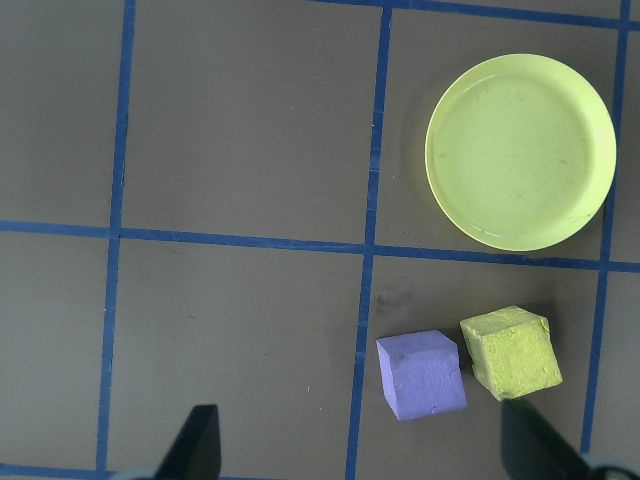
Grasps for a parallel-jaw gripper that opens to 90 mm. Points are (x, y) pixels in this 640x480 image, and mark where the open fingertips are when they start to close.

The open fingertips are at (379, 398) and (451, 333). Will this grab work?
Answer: Yes

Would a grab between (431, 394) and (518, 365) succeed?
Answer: No

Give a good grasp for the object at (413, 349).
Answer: [[375, 379], [462, 362]]

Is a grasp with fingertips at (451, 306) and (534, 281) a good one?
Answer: No

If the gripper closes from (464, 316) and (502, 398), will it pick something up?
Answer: Yes

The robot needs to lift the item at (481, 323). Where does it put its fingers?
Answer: [[488, 396], [500, 306]]

